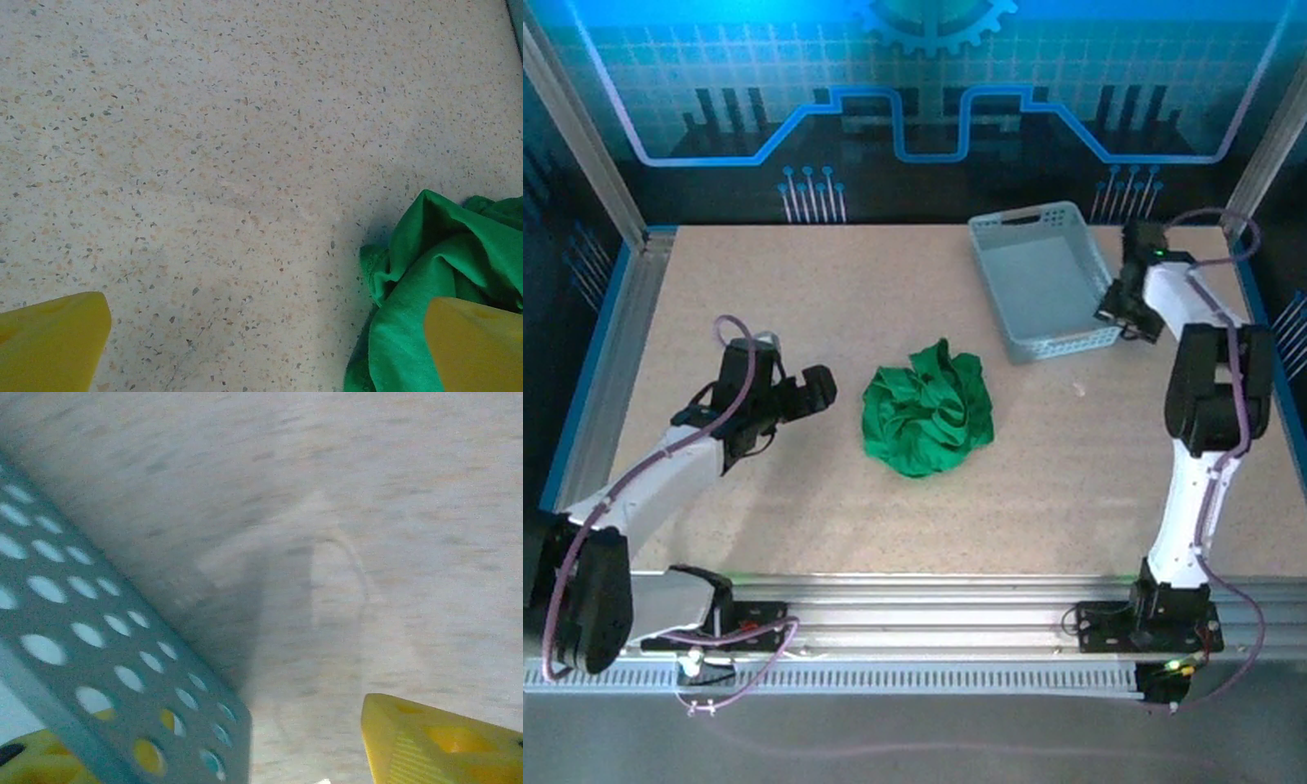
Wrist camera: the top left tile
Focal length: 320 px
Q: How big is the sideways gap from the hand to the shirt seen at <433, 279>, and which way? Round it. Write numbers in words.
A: Three inches right
